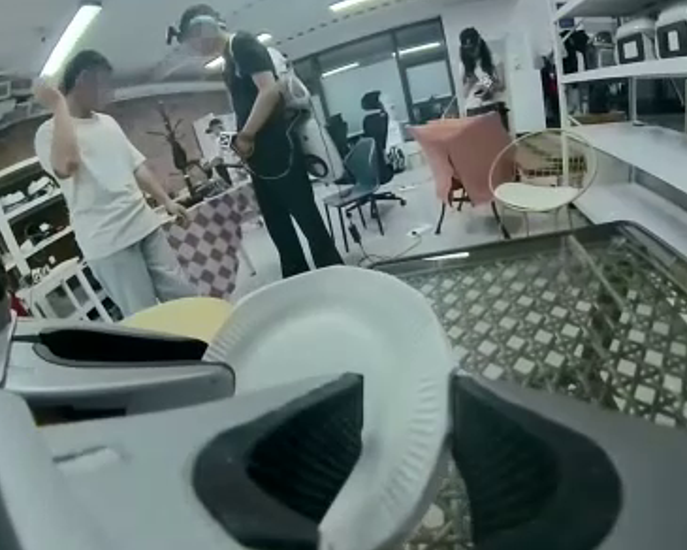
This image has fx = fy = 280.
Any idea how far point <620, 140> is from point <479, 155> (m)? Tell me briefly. The real-world distance between point <620, 140> and point <479, 155> is approximately 0.80m.
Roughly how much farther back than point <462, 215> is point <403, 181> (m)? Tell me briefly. Behind point <462, 215>, at a greater camera distance, sits point <403, 181>, by 1.46m.
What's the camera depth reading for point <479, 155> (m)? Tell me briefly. Point <479, 155> sits 1.37m from the camera.
